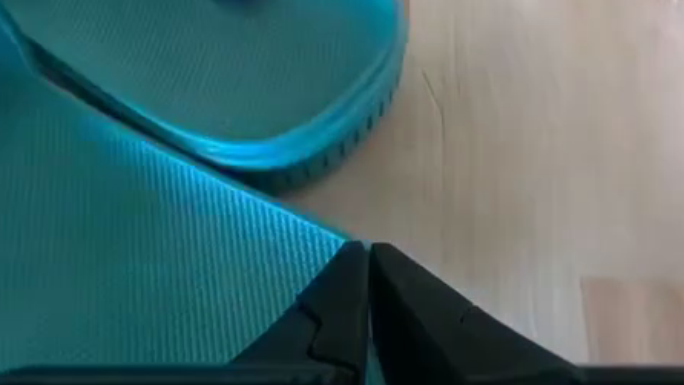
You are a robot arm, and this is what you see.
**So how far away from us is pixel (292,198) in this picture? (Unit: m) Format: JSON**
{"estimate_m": 0.144}

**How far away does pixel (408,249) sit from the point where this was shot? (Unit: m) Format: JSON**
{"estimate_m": 0.139}

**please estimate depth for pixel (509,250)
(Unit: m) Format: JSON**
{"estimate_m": 0.139}

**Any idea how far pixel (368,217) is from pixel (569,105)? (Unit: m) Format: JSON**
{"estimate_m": 0.071}

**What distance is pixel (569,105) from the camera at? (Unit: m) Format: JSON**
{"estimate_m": 0.153}

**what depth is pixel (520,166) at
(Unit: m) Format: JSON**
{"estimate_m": 0.147}

